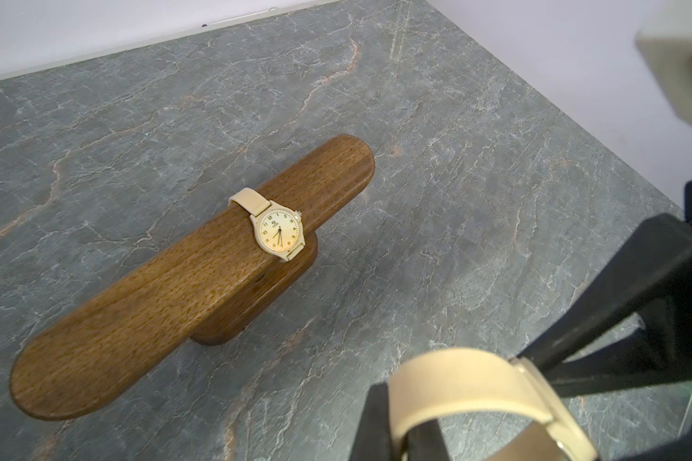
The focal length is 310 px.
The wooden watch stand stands 8.7 cm high.
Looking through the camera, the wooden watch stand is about 19.6 cm away.
